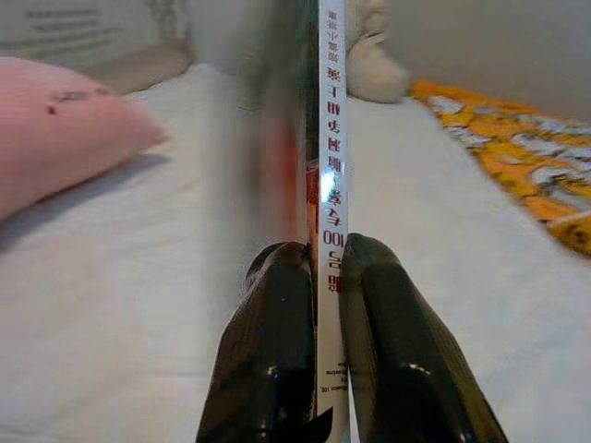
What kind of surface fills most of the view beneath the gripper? A white sheet, like a bed's
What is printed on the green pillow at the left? The pillow is pink, not green.
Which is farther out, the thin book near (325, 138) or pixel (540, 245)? pixel (540, 245)
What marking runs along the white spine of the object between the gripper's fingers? A line of dark printed characters, including the number 100, runs along it.
